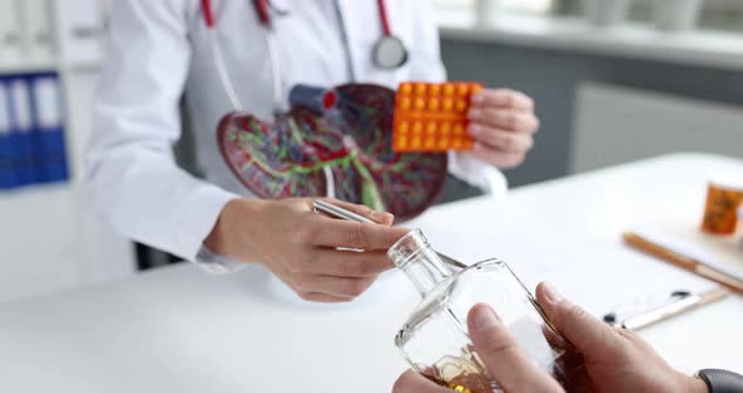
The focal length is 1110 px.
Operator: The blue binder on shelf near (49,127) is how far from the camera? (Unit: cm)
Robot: 321 cm
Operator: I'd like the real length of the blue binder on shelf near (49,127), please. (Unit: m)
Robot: 0.31 m
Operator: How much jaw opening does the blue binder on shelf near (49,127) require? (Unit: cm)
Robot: 8 cm
